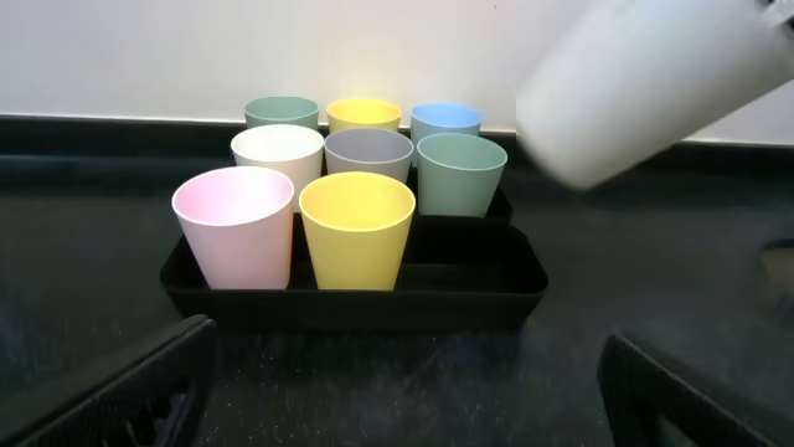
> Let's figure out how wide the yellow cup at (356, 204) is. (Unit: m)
0.064 metres
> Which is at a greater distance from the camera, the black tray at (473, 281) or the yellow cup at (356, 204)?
the black tray
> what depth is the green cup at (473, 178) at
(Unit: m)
0.329 metres
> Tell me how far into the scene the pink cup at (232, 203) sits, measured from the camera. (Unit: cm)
29.0 centimetres
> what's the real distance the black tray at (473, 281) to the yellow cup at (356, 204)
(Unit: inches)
4.8 inches
